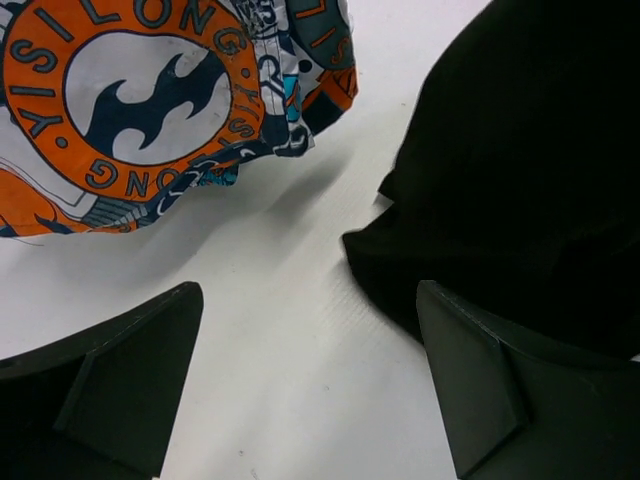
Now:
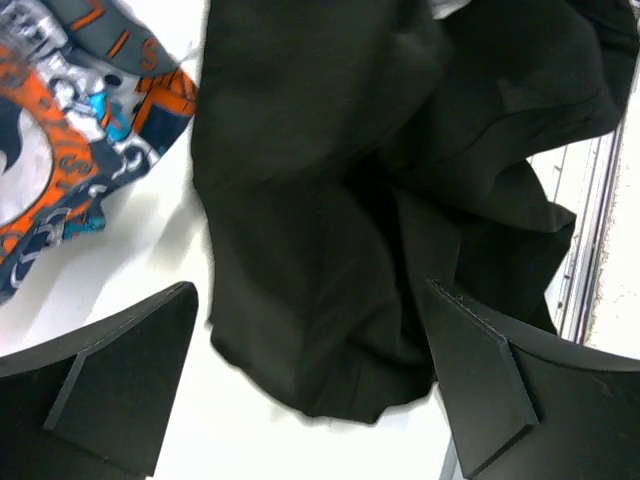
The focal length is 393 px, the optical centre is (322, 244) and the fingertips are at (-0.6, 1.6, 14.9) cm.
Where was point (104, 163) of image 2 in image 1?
[272, 134]
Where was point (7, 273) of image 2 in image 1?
[156, 202]
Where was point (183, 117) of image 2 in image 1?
[339, 109]
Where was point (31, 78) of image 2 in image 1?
[245, 50]
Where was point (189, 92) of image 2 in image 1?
[351, 89]
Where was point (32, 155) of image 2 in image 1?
[213, 110]
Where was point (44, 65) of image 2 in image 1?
[262, 43]
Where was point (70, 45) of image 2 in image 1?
[288, 32]
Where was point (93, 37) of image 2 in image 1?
[307, 28]
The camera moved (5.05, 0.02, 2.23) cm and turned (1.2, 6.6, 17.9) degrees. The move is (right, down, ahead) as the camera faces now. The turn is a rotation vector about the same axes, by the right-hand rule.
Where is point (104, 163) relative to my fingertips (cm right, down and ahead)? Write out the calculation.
Same point in image 1: (272, 134)
Lens distortion: small
Without the rotation = (272, 134) rotated by (-1.2, -6.6, -17.9) degrees = (195, 168)
Disparity in x = 195 - 104 = 91 px
Pixels from centre = 195 - 322 = -127 px
Depth = (focal length × move right - pixels from centre × move ahead) / disparity = (393 × 5.05 - (-127) × 2.23) / 91 = (1984.65 - (-283.21)) / 91 = 2267.86 / 91 = 24.9 cm
Right of the camera ≈ -14.1 cm
Down from the camera ≈ -5.2 cm
From the fingertips = (right, down, depth) - fingertips = (-14.1, -5.2, 24.9) - (-0.6, 1.6, 14.9) = (-13.5, -6.8, 10.0) cm
Would closing now pinch that exact spot? no
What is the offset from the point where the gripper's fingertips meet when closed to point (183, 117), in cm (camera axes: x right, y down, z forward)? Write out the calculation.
Same point in image 1: (339, 109)
Lens distortion: small
Without the rotation = (339, 109) rotated by (-1.2, -6.6, -17.9) degrees = (253, 125)
Disparity in x = 253 - 183 = 70 px
Pixels from centre = 253 - 322 = -69 px
Depth = (focal length × move right - pixels from centre × move ahead) / disparity = (393 × 5.05 - (-69) × 2.23) / 70 = (1984.65 - (-153.87)) / 70 = 2138.52 / 70 = 30.6 cm
Right of the camera ≈ -11.0 cm
Down from the camera ≈ -10.1 cm
From the fingertips = (right, down, depth) - fingertips = (-11.0, -10.1, 30.6) - (-0.6, 1.6, 14.9) = (-10.4, -11.7, 15.7) cm
Would closing now pinch that exact spot? no
